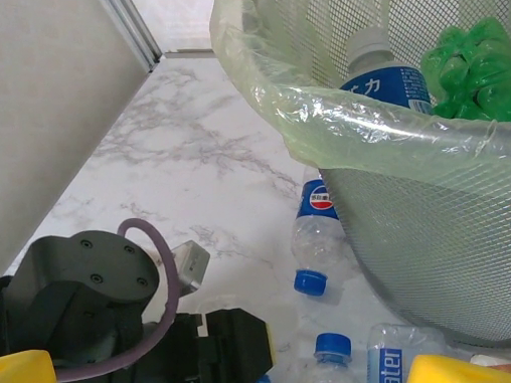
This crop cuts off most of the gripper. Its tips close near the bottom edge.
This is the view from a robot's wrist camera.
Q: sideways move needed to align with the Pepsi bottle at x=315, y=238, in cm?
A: right by 8.2 cm
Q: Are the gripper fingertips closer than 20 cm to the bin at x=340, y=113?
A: yes
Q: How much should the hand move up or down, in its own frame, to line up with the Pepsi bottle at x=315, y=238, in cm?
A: down by 10.9 cm
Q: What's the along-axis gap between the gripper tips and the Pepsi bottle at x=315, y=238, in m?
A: roughly 0.284 m
